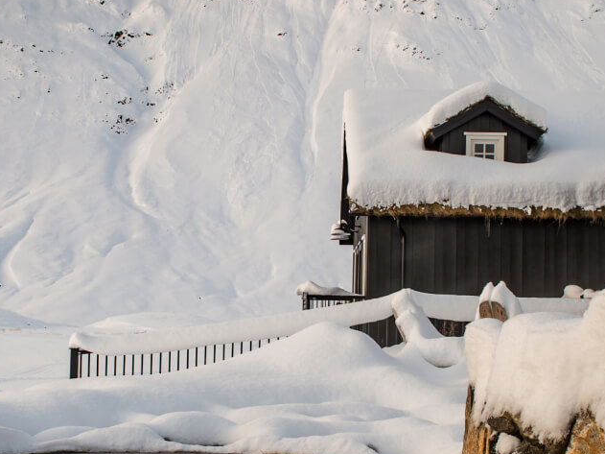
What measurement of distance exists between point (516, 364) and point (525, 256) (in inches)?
486

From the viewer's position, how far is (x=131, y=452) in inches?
339

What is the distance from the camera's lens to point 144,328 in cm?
2817

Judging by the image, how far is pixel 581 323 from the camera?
15.1 ft

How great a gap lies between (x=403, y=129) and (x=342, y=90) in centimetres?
3268

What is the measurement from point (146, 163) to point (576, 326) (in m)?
44.4

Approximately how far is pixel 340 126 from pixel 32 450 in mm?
41160

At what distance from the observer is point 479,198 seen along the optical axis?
54.6ft

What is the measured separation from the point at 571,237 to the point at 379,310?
189 inches

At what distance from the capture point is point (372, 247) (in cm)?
1691

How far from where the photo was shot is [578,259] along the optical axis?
16956 millimetres

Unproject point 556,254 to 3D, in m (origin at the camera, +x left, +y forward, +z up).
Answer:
(-4.42, 16.96, -0.48)

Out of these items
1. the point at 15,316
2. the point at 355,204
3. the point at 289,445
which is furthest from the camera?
the point at 15,316

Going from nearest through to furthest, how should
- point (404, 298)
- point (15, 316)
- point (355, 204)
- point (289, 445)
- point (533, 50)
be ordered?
1. point (289, 445)
2. point (404, 298)
3. point (355, 204)
4. point (15, 316)
5. point (533, 50)

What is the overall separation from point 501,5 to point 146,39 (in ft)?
73.5

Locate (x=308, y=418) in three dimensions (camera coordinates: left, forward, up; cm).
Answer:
(-5, 934, -186)

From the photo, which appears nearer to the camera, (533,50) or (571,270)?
(571,270)

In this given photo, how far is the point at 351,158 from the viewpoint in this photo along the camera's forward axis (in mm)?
17777

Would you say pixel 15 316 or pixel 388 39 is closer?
pixel 15 316

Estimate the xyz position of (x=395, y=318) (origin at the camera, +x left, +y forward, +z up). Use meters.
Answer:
(-1.39, 14.58, -1.37)

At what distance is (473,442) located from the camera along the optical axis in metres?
5.77

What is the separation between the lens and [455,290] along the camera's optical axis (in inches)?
662

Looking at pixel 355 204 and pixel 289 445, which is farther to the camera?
pixel 355 204
